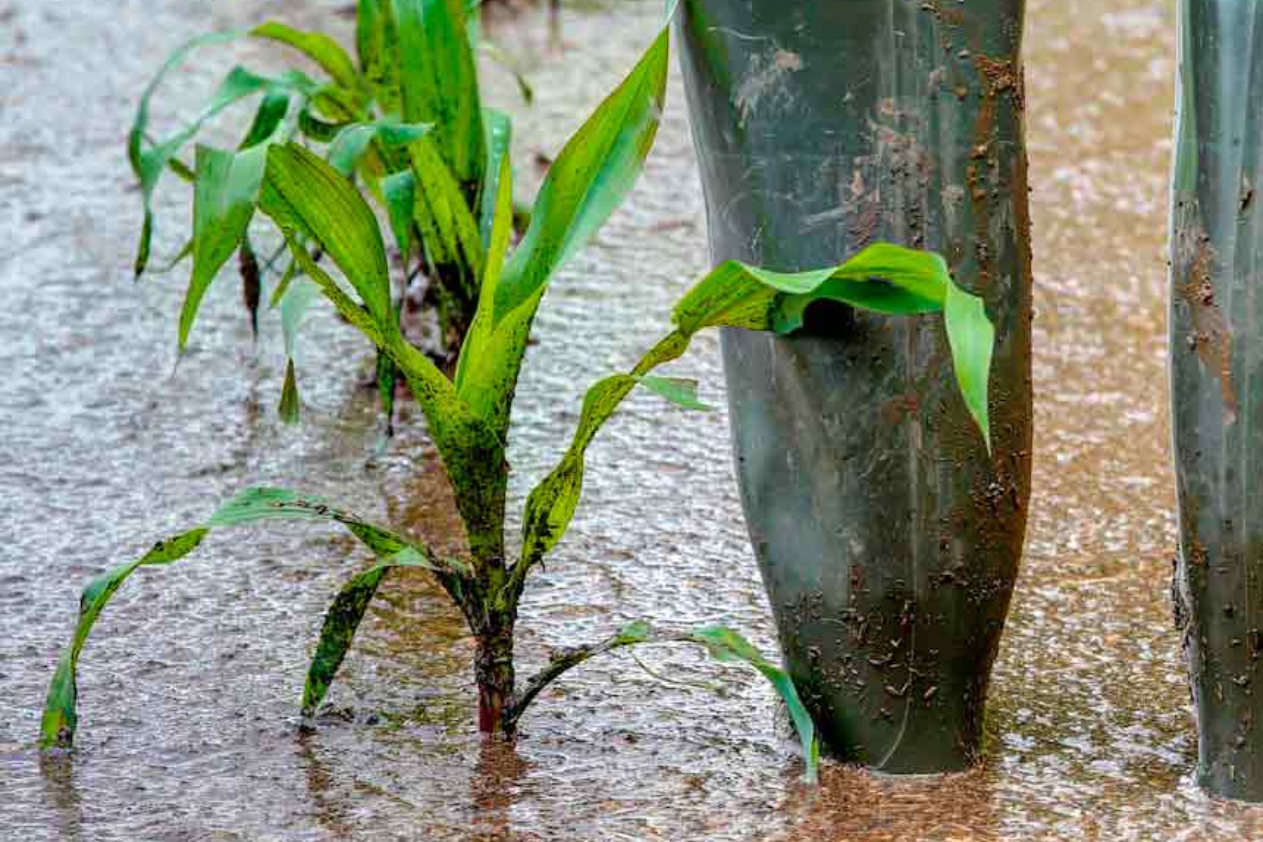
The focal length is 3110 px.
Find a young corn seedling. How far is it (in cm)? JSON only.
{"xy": [492, 381], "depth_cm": 129.6}
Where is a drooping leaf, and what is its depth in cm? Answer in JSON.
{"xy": [179, 548], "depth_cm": 128.9}
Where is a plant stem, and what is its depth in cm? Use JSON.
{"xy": [495, 678], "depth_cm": 131.1}
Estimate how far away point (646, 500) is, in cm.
161.2
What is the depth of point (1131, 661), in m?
1.430
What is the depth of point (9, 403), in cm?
173.6
